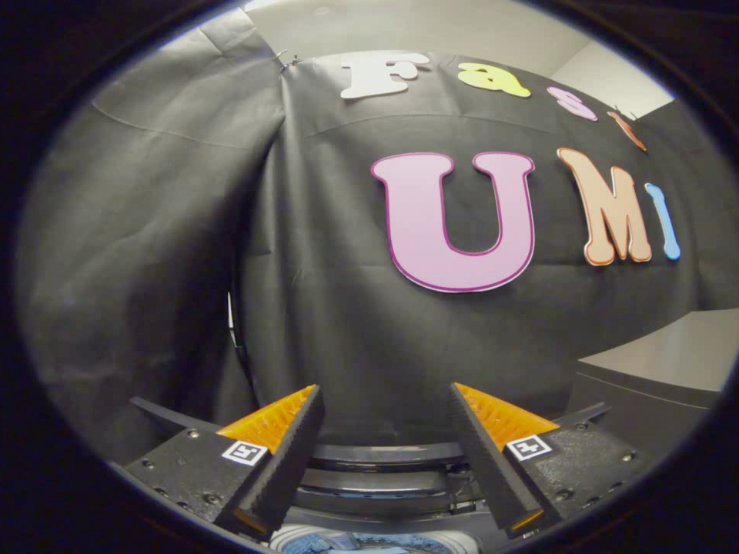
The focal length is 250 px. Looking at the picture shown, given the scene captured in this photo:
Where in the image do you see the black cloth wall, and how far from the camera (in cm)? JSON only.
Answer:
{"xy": [322, 308], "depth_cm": 44.0}

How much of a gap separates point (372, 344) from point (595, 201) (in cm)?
57.4

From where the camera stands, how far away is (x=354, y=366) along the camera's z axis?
1.402 feet

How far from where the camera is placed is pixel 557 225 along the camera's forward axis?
1.229ft

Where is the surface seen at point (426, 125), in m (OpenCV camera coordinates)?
(0.113, -0.372, 0.436)

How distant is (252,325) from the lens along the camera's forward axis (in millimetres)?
417

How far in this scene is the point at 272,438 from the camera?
78 millimetres

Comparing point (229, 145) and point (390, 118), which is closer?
point (229, 145)

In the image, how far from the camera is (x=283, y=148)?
1.532 ft

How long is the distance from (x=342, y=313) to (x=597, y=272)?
0.520 meters

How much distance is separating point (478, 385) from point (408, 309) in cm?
21.2

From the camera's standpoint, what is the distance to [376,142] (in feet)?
1.494

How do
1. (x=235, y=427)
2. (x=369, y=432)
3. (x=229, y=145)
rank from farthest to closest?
(x=369, y=432)
(x=229, y=145)
(x=235, y=427)

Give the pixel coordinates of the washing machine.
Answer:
[384,458]

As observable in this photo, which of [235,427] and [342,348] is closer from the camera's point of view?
[235,427]

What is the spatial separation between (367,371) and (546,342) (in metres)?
0.343

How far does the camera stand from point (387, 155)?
449 mm

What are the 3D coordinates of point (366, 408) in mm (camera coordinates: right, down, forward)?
(-10, 290, 427)

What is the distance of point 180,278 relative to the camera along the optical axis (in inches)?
11.83
